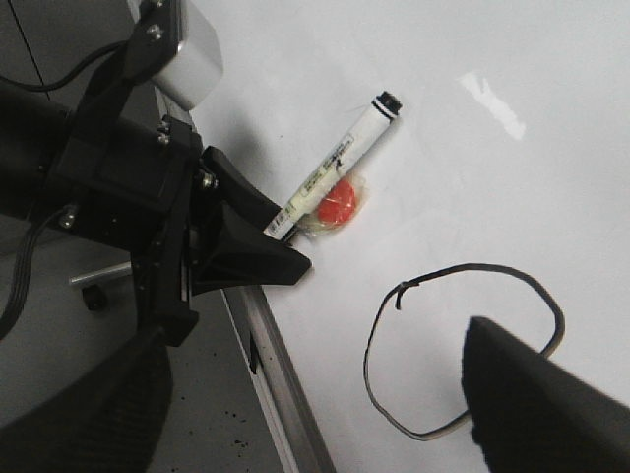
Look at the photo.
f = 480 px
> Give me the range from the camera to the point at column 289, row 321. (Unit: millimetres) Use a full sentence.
The point at column 289, row 321 has a depth from the camera of 302 mm.
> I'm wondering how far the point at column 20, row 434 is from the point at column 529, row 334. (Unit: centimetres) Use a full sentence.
The distance from the point at column 529, row 334 to the point at column 20, row 434 is 19.1 cm.
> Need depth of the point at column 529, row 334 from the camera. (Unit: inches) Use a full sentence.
From the viewpoint of this photo, the point at column 529, row 334 is 8.1 in away.
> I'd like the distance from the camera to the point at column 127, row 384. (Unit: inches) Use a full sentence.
From the viewpoint of this photo, the point at column 127, row 384 is 3.4 in away.
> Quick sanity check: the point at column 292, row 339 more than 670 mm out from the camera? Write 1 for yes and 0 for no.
0
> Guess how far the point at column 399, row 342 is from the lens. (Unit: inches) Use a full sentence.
The z-distance from the camera to the point at column 399, row 342 is 9.8 in.
